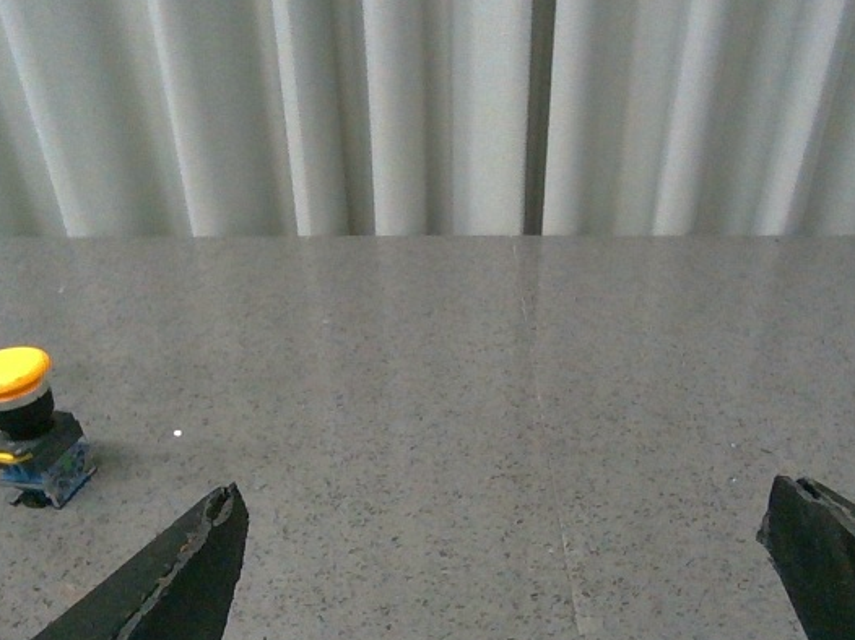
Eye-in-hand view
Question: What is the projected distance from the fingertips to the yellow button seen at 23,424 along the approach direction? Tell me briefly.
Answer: 175 millimeters from the fingertips.

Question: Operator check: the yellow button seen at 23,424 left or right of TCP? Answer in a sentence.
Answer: The answer is left.

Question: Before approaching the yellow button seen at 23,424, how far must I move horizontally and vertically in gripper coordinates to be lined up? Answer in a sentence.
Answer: Move the gripper 207 millimeters left and 114 millimeters down.

